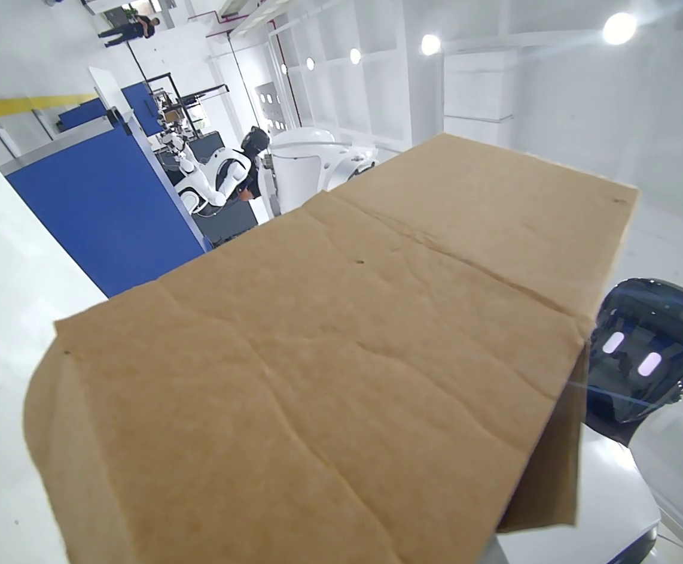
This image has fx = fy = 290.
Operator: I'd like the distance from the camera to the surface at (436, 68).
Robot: The depth of the surface at (436, 68) is 6304 millimetres.
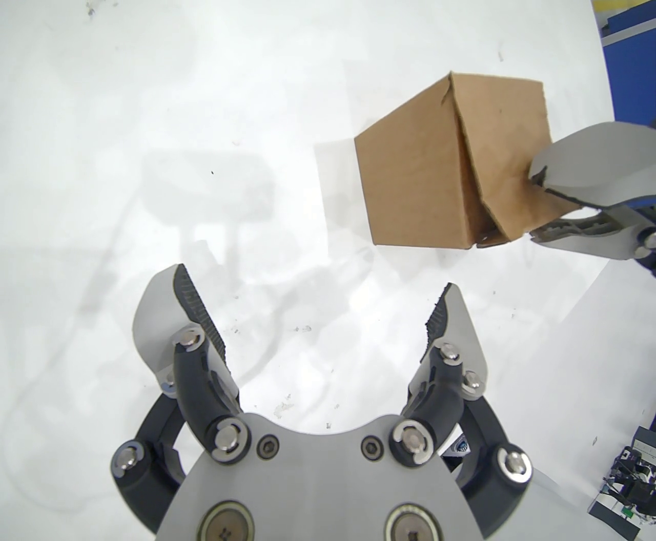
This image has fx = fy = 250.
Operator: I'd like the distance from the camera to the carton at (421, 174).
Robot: The depth of the carton at (421, 174) is 132 millimetres.
